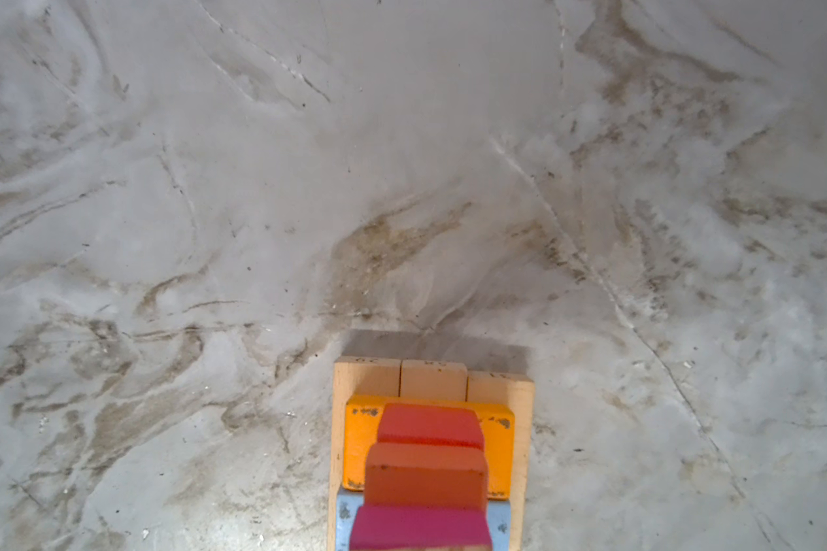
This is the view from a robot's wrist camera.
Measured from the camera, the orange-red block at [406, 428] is 4.8 inches away.
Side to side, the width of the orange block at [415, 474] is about 0.6 inches.
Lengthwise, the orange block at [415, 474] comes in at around 1.1 inches.
